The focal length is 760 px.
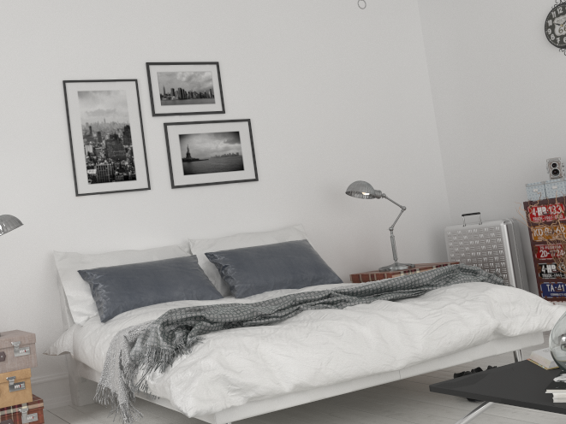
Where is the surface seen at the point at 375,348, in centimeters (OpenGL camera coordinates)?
(40, -59, -335)

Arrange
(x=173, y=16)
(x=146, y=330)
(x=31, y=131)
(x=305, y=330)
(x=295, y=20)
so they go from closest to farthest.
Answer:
(x=305, y=330)
(x=146, y=330)
(x=31, y=131)
(x=173, y=16)
(x=295, y=20)

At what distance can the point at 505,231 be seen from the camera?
597 cm

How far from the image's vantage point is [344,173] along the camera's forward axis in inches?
246

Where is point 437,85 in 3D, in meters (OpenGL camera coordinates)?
(1.35, 1.12, -6.76)

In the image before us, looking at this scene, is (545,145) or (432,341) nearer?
(432,341)

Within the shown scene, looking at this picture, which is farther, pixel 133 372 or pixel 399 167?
pixel 399 167

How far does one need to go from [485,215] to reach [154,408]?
3.31 m

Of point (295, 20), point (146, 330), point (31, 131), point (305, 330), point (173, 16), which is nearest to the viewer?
point (305, 330)

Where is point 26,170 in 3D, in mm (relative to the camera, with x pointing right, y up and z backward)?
(-1711, 275, -4943)

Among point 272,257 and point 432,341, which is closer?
point 432,341

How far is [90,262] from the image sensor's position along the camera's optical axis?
485 cm

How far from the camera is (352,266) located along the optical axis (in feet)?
20.4

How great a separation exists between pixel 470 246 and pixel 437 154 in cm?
99

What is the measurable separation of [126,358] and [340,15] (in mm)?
3888

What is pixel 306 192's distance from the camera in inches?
238

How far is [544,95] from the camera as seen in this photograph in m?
5.82

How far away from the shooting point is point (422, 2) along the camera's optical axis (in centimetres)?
680

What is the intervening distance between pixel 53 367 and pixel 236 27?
288 centimetres

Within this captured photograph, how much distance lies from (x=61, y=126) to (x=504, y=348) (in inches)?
124

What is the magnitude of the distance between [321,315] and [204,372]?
2.65 feet

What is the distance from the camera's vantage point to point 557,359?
2.64 m

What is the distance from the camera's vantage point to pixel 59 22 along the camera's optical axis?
16.9 ft
